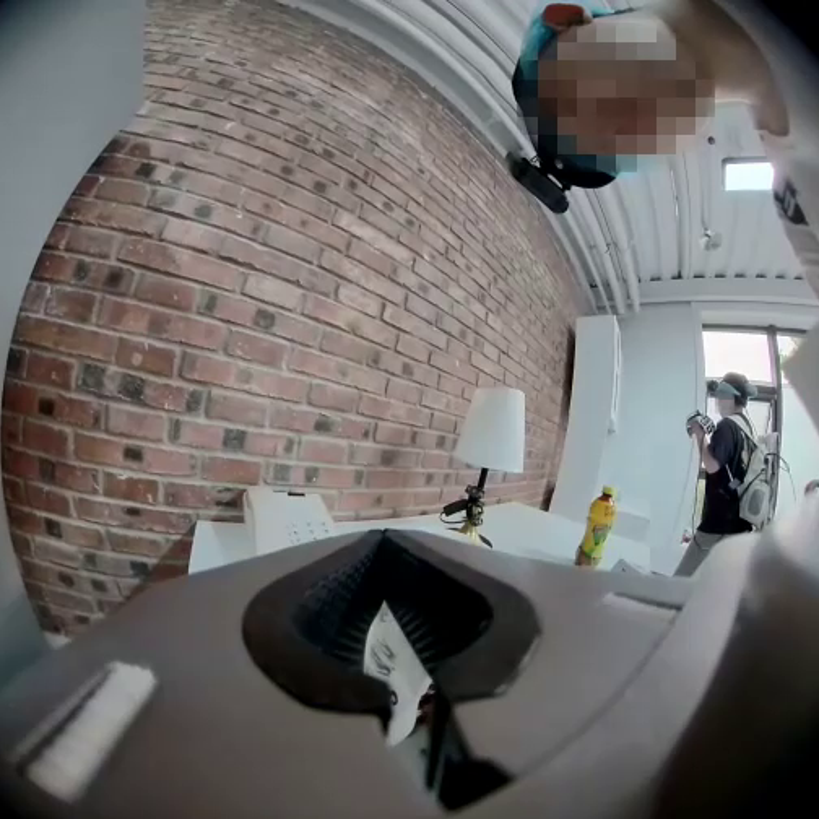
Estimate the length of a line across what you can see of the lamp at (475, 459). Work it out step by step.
Actual span ≈ 13.7 cm
Edge pixels: (454, 452), (515, 472)
Span in pixels = sqrt((515 - 454)^2 + (472 - 452)^2) = 64 px
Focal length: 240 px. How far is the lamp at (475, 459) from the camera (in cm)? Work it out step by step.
Distance from the camera = focal length * actual span / span in pixels = 240 * 13.7 / 64 = 51.4 cm
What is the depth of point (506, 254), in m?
0.905
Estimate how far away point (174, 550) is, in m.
0.352
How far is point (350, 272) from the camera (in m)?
0.515
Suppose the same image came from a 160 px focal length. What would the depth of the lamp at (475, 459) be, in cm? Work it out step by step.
Distance from the camera = focal length * actual span / span in pixels = 160 * 13.7 / 64 = 34.2 cm
